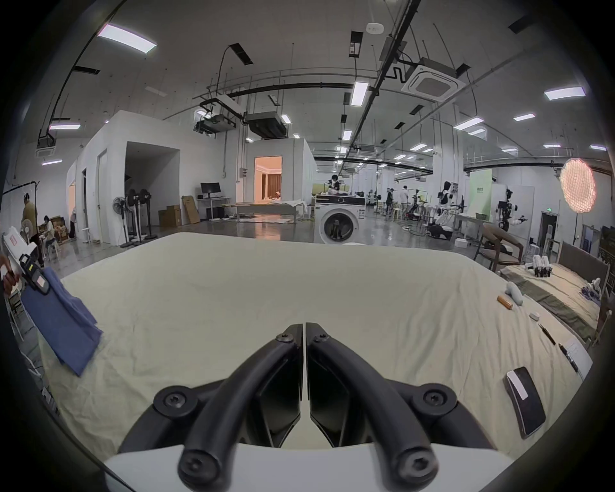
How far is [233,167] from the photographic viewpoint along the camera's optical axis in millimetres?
6067

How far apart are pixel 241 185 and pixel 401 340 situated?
7.379m

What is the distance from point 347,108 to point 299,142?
3.186 m

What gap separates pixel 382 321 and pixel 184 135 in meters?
6.555

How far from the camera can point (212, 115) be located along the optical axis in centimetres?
449.1

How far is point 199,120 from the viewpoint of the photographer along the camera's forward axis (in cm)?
488.4

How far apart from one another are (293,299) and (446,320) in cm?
40.6

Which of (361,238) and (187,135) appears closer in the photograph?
(361,238)

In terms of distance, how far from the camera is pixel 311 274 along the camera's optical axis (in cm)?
61.7

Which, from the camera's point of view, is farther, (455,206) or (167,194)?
(167,194)

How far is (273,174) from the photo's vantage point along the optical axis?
6913 mm

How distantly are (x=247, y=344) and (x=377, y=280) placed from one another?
0.450 m

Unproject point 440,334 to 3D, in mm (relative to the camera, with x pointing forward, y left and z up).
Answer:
(305, -298, -198)

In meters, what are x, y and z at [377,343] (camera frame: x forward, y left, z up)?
(0.311, -0.139, -0.193)

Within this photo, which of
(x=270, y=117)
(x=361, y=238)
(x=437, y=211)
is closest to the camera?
(x=361, y=238)

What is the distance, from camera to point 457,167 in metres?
4.989

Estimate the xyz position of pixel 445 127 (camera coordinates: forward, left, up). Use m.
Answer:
(4.695, -5.371, 4.631)

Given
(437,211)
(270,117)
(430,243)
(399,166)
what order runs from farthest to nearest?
(399,166)
(270,117)
(437,211)
(430,243)

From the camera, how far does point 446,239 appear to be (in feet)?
12.921

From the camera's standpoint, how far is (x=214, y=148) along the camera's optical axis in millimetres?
5623

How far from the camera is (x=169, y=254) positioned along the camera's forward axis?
72.3 cm

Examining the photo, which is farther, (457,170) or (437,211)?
(457,170)

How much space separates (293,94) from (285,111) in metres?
1.497
